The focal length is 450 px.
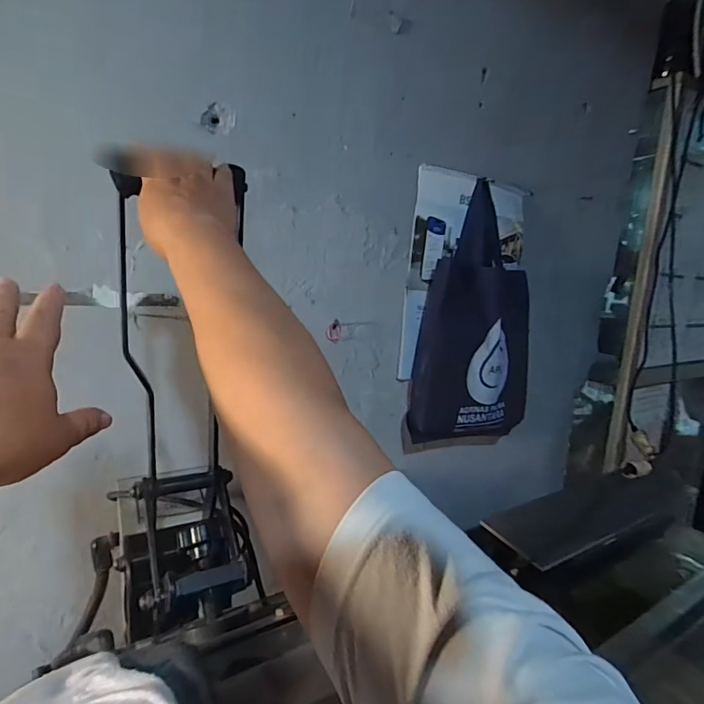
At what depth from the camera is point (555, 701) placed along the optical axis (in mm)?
167

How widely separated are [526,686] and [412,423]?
0.816 meters

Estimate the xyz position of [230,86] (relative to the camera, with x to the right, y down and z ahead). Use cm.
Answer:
(-18.4, -40.1, 68.6)

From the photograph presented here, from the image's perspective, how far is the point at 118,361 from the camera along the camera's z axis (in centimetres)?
69.6

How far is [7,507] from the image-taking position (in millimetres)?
657

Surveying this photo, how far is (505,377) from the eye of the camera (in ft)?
3.138

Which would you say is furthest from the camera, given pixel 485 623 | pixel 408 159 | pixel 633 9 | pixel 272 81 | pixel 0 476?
pixel 633 9

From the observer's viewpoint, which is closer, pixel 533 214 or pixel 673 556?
pixel 673 556

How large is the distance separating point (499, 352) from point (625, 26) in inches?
36.22

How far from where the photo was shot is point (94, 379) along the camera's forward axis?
27.16 inches

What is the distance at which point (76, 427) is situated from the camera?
0.886ft

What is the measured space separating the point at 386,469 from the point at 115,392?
0.596 m

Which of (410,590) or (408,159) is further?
(408,159)

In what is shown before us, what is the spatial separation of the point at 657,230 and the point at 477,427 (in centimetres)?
75.0

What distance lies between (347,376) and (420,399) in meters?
0.168

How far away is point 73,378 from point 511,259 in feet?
2.902

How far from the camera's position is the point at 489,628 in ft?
0.602

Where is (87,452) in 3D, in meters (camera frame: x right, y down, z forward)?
(-0.403, 0.153, 0.692)

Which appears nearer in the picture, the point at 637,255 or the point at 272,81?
the point at 272,81

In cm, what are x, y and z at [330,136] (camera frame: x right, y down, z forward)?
(-3.7, -37.0, 77.9)

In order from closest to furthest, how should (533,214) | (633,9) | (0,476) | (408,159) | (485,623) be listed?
1. (485,623)
2. (0,476)
3. (408,159)
4. (633,9)
5. (533,214)

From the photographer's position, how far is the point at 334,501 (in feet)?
0.719

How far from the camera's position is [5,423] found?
217 millimetres
